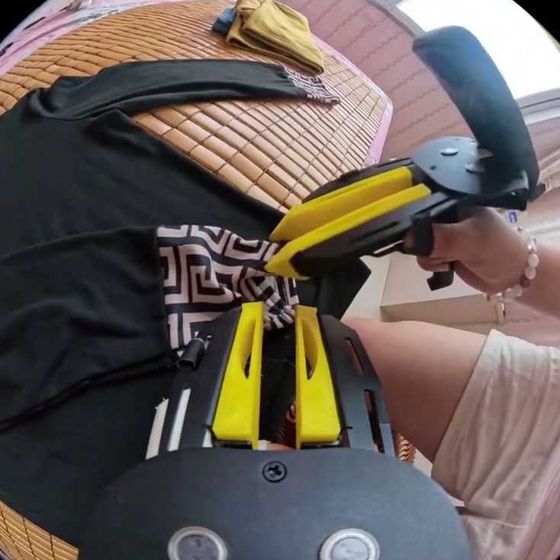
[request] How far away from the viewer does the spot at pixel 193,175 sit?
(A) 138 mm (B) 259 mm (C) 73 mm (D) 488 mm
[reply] (B)
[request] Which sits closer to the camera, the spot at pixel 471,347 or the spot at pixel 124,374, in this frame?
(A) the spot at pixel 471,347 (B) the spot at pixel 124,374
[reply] (B)
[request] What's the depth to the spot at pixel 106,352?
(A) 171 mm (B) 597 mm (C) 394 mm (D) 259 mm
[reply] (A)
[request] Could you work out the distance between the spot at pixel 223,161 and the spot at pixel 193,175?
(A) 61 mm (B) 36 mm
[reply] (A)
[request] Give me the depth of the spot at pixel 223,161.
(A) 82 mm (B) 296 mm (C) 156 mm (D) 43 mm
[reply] (B)
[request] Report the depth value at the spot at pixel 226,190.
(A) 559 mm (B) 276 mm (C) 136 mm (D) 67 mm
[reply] (B)
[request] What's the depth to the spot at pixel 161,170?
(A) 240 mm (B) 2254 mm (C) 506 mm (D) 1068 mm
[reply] (A)
